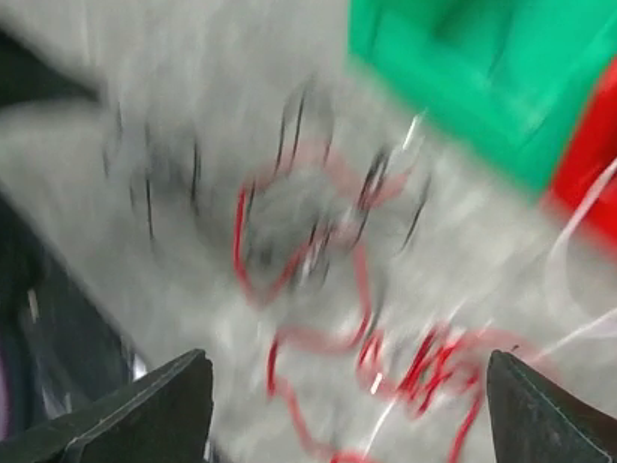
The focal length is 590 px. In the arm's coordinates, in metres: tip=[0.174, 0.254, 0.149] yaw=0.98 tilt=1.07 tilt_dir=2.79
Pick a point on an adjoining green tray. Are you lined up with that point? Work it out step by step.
Adjoining green tray: pixel (494, 30)
Spot straight below the gripper: (482, 369)
Gap right in the image ≈ 0.012 m
Gap up in the image ≈ 0.165 m
Image right, in the arm's axes = (cos(yaw), sin(yaw)) = (cos(0.98), sin(0.98)) = (0.557, 0.830)
Image up, in the arm's axes = (-sin(yaw), cos(yaw)) = (-0.830, 0.557)
Move = gap right * image right + gap up * image up = 0.012 * (0.557, 0.830) + 0.165 * (-0.830, 0.557) = (-0.130, 0.102) m
New position = tip + move = (0.174, 0.254) + (-0.130, 0.102) = (0.044, 0.356) m
Length of the move = sqrt((-0.130)^2 + 0.102^2) = 0.165 m
Lined up (within 0.02 m)? 0.165 >= 0.02, so no
